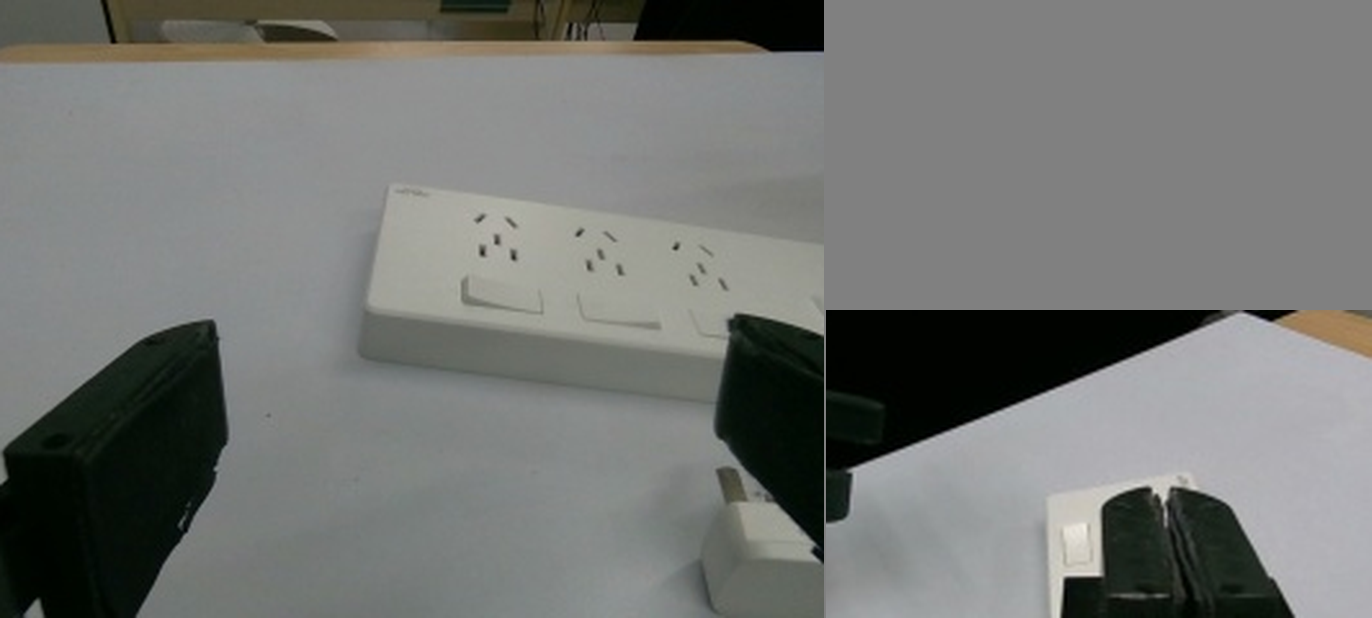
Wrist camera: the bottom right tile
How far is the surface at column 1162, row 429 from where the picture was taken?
Around 46.2 centimetres.
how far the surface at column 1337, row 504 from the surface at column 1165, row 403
Around 17.0 centimetres.
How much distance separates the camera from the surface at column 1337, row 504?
Around 36.4 centimetres.
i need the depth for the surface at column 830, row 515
Around 27.6 centimetres.
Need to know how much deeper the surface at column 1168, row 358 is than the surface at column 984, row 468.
Around 10.3 centimetres.
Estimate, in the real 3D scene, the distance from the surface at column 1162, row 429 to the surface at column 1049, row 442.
Around 8.2 centimetres.
